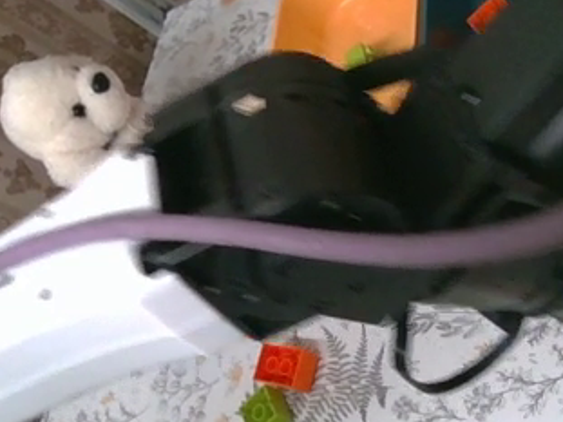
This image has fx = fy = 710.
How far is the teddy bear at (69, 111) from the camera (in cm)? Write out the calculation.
Real size ~ 11.4 cm
Edge pixels: (28, 153), (111, 70)
Size in pixels = sqrt((111 - 28)**2 + (153 - 70)**2) = 117 px
Depth = focal length * real size / size in pixels = 710 * 11.4 / 117 = 69.2 cm
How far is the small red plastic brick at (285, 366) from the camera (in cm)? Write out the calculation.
Real size ~ 4.9 cm
Edge pixels: (259, 361), (316, 372)
Size in pixels = sqrt((316 - 259)**2 + (372 - 361)**2) = 58 px
Depth = focal length * real size / size in pixels = 710 * 4.9 / 58 = 60.0 cm
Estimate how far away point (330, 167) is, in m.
0.194
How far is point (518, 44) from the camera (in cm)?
20.5
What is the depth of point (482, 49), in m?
0.217
